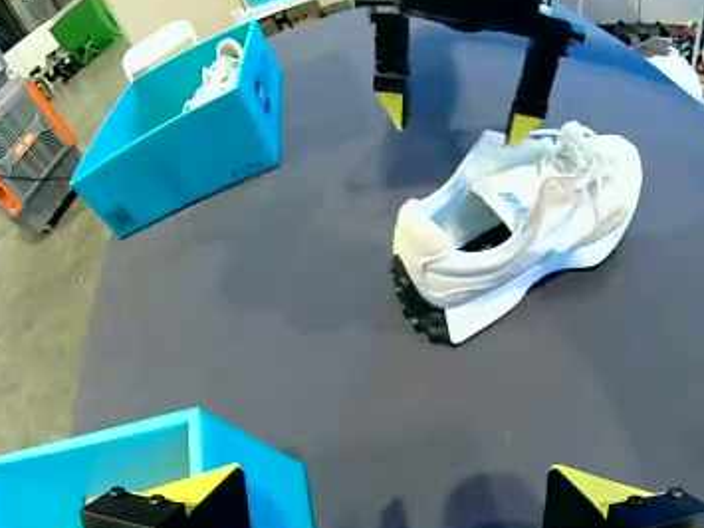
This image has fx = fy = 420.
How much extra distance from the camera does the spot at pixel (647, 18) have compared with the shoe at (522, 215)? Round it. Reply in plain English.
Compared with the shoe at (522, 215), the spot at pixel (647, 18) is farther from the lens by 156 centimetres.

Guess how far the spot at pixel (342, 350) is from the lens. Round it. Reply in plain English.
Seen from the camera, the spot at pixel (342, 350) lies at a depth of 38 centimetres.

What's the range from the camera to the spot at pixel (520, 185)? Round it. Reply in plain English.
The distance from the camera to the spot at pixel (520, 185) is 32 centimetres.

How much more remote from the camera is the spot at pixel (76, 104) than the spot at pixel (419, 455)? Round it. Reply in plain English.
The depth gap between the spot at pixel (419, 455) and the farther spot at pixel (76, 104) is 434 centimetres.

